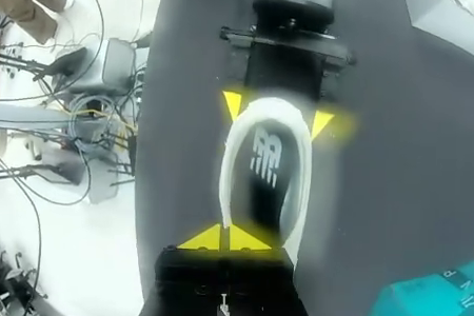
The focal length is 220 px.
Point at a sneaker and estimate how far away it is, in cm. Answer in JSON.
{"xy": [267, 165], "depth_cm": 22.3}
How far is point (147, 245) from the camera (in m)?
0.305
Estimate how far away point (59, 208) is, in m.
1.351
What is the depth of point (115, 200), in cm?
119.7
